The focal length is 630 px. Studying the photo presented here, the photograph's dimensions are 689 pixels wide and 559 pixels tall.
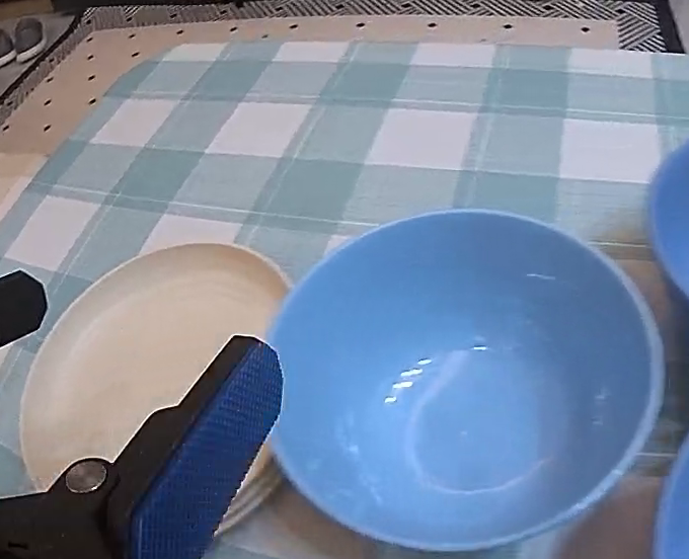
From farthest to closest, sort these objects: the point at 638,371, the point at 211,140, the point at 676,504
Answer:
the point at 211,140 → the point at 638,371 → the point at 676,504

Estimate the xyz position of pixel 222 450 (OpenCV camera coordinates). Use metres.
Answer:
(-0.023, 0.030, 0.106)

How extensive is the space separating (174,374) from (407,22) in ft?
5.044

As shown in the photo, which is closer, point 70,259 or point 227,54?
point 70,259

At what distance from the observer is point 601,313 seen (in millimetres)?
306

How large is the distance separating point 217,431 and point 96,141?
0.625 metres

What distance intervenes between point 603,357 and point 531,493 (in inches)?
3.34

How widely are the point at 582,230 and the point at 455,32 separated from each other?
4.458 feet

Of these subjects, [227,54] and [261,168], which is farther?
[227,54]

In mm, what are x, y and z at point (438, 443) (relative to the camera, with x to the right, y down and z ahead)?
(50, 96, 353)

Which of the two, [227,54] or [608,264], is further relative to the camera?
[227,54]

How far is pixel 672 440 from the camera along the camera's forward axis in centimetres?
32.3

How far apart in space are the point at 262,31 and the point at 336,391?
173.4 centimetres

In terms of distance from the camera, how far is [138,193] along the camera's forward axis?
1.873 ft

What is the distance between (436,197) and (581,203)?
4.56 inches

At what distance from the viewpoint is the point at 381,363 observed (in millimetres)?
365

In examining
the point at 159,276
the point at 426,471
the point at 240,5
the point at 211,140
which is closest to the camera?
the point at 426,471

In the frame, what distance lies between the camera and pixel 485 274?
0.355 metres

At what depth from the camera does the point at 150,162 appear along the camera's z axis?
1.967 ft

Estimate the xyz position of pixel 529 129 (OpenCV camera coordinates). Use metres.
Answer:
(0.163, -0.134, 0.523)

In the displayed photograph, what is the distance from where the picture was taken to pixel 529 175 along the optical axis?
19.19 inches

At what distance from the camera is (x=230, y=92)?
2.138 ft

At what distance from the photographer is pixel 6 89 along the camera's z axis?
1.986 meters
